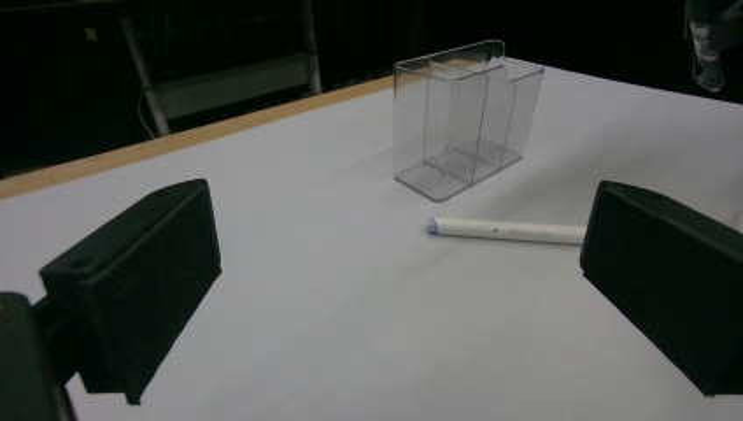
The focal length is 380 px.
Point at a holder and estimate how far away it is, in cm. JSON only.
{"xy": [465, 120], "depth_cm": 28.7}
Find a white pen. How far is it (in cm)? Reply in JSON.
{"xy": [507, 230], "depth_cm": 27.2}
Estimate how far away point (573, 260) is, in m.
0.257
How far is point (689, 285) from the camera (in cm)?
6.6
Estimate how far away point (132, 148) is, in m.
0.473
